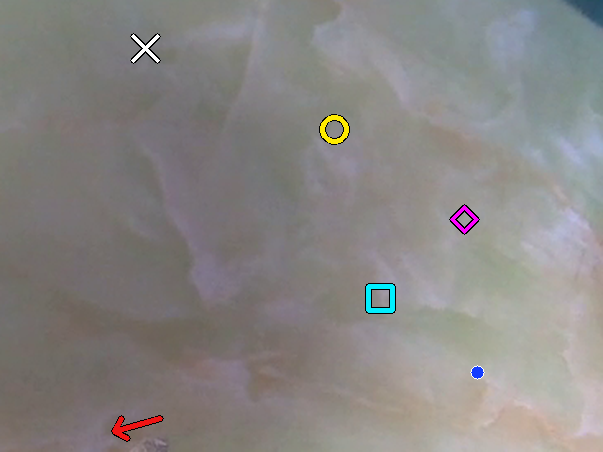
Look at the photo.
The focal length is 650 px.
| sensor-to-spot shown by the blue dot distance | 14.4 centimetres. |
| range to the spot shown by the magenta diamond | 14.4 centimetres. |
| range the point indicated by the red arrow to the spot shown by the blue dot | 8.0 centimetres. |
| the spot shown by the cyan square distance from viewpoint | 13.5 centimetres. |
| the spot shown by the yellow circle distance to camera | 13.2 centimetres. |
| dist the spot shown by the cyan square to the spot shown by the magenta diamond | 2.6 centimetres. |
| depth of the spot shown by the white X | 11.6 centimetres. |
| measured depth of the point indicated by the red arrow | 11.0 centimetres. |
